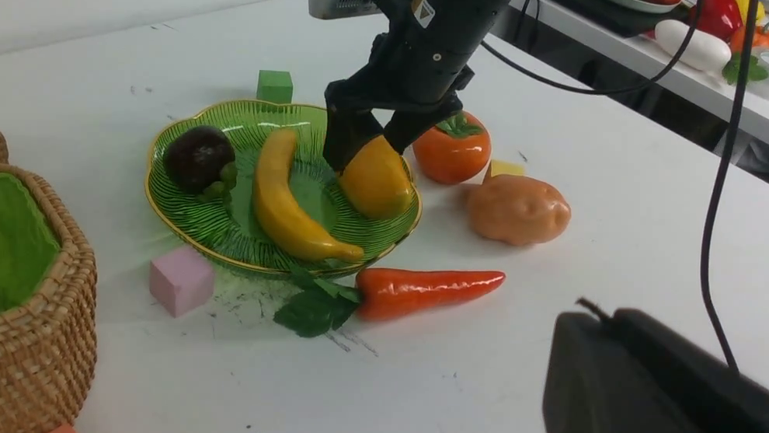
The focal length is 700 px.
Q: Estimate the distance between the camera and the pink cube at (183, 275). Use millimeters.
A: 514 millimetres.
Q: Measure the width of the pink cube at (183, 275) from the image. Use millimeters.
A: 50 millimetres.
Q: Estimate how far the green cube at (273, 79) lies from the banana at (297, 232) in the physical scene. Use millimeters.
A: 234 millimetres.
